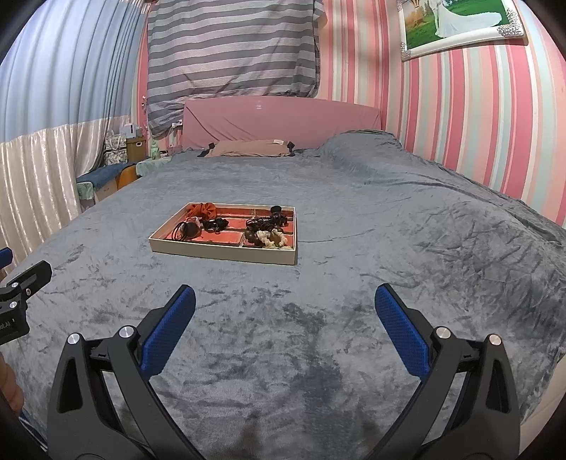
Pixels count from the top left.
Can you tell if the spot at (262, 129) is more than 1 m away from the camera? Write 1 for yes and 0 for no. 1
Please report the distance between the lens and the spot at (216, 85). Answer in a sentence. The range from the camera to the spot at (216, 85) is 1.74 m.
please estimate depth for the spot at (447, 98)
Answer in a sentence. From the lens, the spot at (447, 98) is about 0.96 m away.
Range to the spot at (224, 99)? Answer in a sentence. Measured from the camera, the spot at (224, 99) is 1.81 m away.
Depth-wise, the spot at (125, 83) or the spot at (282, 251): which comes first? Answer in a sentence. Checking the spot at (125, 83) against the spot at (282, 251), the one with less depth is the spot at (282, 251).
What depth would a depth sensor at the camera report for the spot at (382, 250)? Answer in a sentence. The spot at (382, 250) is at a depth of 0.47 m.
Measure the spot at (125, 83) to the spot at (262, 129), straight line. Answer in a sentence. The distance separating the spot at (125, 83) and the spot at (262, 129) is roughly 1.75 m.
